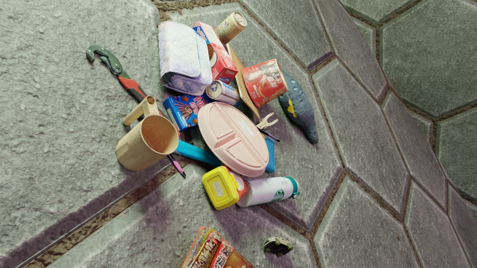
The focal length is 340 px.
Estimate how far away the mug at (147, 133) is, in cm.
68.0
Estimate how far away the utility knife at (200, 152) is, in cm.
83.7
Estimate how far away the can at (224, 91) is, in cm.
94.1
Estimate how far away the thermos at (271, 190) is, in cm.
92.0
